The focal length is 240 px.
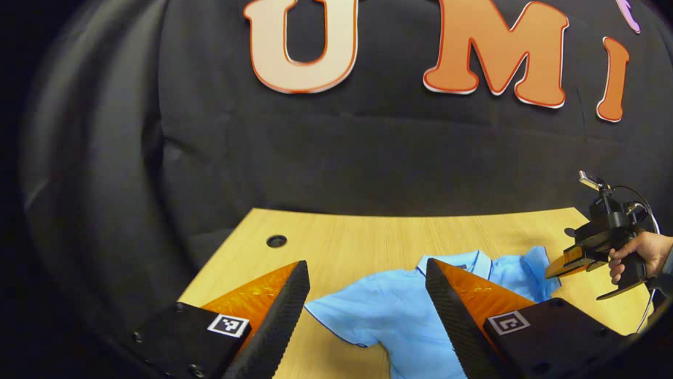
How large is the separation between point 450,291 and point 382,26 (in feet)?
1.782

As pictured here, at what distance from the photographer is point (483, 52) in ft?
1.143

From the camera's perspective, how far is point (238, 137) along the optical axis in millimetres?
596

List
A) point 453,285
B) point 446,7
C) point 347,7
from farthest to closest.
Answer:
1. point 347,7
2. point 446,7
3. point 453,285

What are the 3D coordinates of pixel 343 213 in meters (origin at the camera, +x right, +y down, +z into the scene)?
(0.019, 0.078, 0.655)

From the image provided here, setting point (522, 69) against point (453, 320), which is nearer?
point (453, 320)

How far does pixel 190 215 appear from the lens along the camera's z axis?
645mm

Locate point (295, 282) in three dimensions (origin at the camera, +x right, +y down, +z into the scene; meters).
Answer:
(-0.026, 0.065, 0.132)

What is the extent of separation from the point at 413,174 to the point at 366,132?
0.168 m

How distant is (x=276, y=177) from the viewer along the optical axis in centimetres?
63.4

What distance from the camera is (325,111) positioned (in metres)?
0.515

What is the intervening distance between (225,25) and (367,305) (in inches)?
33.50

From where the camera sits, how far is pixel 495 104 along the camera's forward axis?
16.33 inches

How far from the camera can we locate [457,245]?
1.584 feet

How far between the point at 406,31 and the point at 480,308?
21.59 inches

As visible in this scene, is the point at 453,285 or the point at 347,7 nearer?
the point at 453,285

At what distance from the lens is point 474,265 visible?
406mm

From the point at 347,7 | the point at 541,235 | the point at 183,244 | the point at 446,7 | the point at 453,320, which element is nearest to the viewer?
the point at 453,320

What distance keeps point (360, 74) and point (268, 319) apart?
51.6 cm

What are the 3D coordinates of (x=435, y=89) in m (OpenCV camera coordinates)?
(0.211, -0.245, 0.429)

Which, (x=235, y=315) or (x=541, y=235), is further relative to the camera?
(x=541, y=235)

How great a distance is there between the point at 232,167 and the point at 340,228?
37.3 centimetres

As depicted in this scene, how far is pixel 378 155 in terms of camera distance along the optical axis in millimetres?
546
